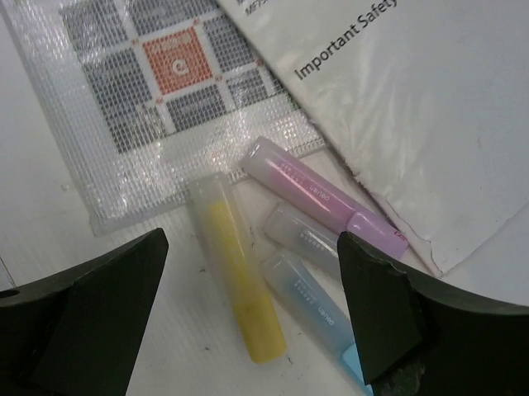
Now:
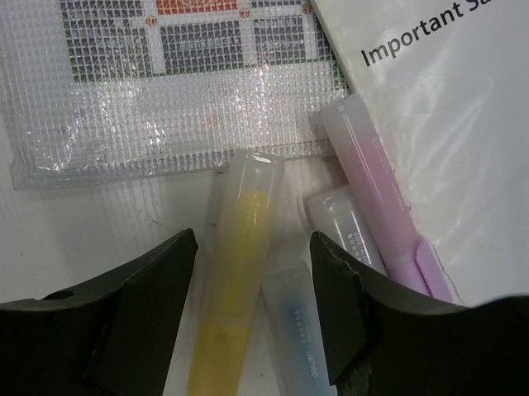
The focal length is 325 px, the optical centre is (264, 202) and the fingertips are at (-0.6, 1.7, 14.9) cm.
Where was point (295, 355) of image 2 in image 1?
[311, 315]
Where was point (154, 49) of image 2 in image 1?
[165, 118]
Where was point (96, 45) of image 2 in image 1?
[128, 126]
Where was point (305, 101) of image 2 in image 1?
[275, 124]
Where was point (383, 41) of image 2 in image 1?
[308, 61]
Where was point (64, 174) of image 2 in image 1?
[125, 217]
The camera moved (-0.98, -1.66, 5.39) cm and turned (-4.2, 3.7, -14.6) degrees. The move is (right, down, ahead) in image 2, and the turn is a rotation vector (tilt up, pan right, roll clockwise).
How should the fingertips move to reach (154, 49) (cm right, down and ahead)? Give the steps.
Match in image 1: (165, 118)
Lens distortion: small
With the camera's turn undone = (165, 118) rotated by (4.2, -3.7, 14.6) degrees = (168, 64)
Shift in y = 64 − 49 = 15 px
Pixels from centre = 64 − 202 = -138 px
Depth = (focal length × move down − pixels from centre × move ahead) ÷ shift = (325 × (-1.66) − (-138) × 5.39) ÷ 15 = (-539.5 − (-743.82)) ÷ 15 = 204.32 ÷ 15 = 13.6 cm
Right of the camera = (x − centre x) × depth ÷ focal length = (154 − 264) × 13.6 ÷ 325 = -4.6 cm
Down from the camera = (y − centre y) × depth ÷ focal length = (49 − 202) × 13.6 ÷ 325 = -6.4 cm
From the fingertips = (right, down, depth) − fingertips = (-4.6, -6.4, 13.6) − (-0.6, 1.7, 14.9) = (-4.0, -8.1, -1.3) cm
Between the fingers? no
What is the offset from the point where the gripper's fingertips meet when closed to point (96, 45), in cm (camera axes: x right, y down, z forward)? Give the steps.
Match in image 1: (128, 126)
Lens distortion: small, but the parallax is too slight for a reliable depth
Estimated depth ≈ 13.1 cm
Right of the camera = (x − centre x) × depth ÷ focal length = (96 − 264) × 13.1 ÷ 325 = -6.8 cm
Down from the camera = (y − centre y) × depth ÷ focal length = (45 − 202) × 13.1 ÷ 325 = -6.3 cm
From the fingertips = (right, down, depth) − fingertips = (-6.8, -6.3, 13.1) − (-0.6, 1.7, 14.9) = (-6.2, -8.0, -1.8) cm
Between the fingers? no
